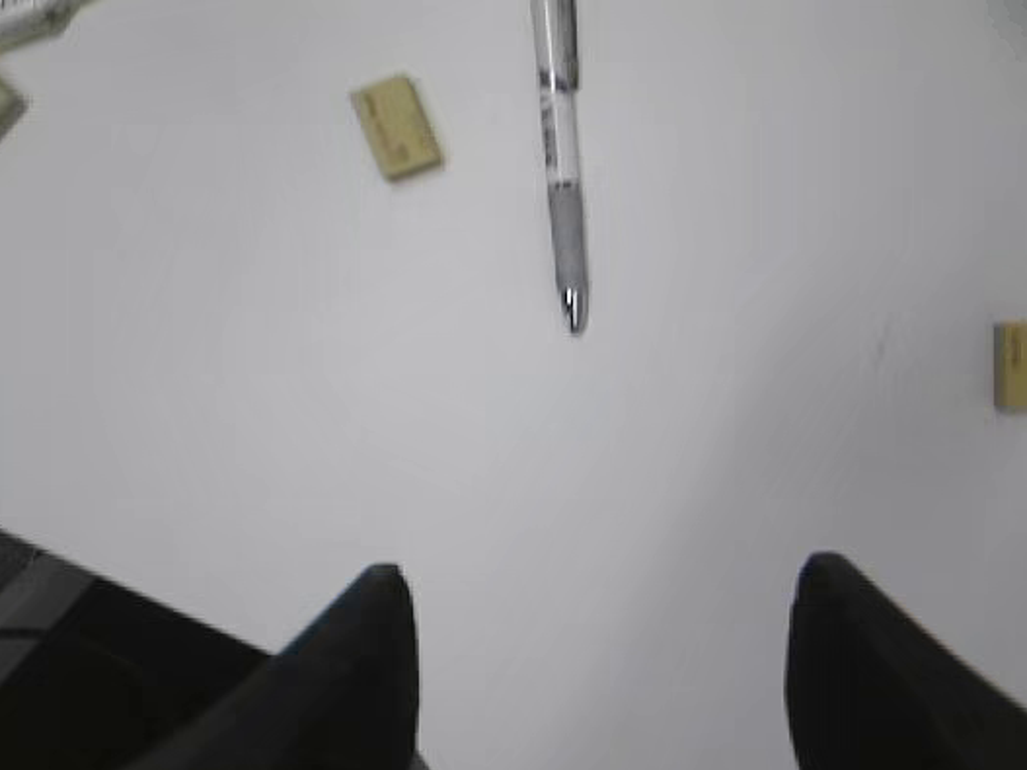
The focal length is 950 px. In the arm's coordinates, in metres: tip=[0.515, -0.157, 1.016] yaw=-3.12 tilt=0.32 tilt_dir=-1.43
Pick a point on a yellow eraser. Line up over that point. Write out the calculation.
Yellow eraser: at (390, 115)
Spot straight below the gripper: (617, 431)
Error right in the picture ~ -0.077 m
Error up in the picture ~ 0.110 m
Picture right, in the arm's axes = (cos(yaw), sin(yaw)) = (cos(-3.12), sin(-3.12)) = (-1.000, -0.022)
Picture up, in the arm's axes = (-sin(yaw), cos(yaw)) = (0.022, -1.000)
Move = error right * picture right + error up * picture up = -0.077 * (-1.000, -0.022) + 0.110 * (0.022, -1.000) = (0.079, -0.108) m
Target = tip + move = (0.515, -0.157) + (0.079, -0.108) = (0.594, -0.265) m
Length of the move = sqrt(0.079**2 + (-0.108)**2) = 0.134 m
Already lined up (within 0.02 m)? 0.134 >= 0.02, so no
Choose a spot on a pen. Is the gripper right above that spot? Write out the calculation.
Pen: at (564, 78)
Spot straight below the gripper: (617, 431)
Error right in the picture ~ -0.017 m
Error up in the picture ~ 0.122 m
Picture right, in the arm's axes = (cos(yaw), sin(yaw)) = (cos(-3.12), sin(-3.12)) = (-1.000, -0.022)
Picture up, in the arm's axes = (-sin(yaw), cos(yaw)) = (0.022, -1.000)
Move = error right * picture right + error up * picture up = -0.017 * (-1.000, -0.022) + 0.122 * (0.022, -1.000) = (0.020, -0.122) m
Target = tip + move = (0.515, -0.157) + (0.020, -0.122) = (0.535, -0.279) m
Length of the move = sqrt(0.020**2 + (-0.122)**2) = 0.124 m
Lined up (within 0.02 m)? 0.124 >= 0.02, so no
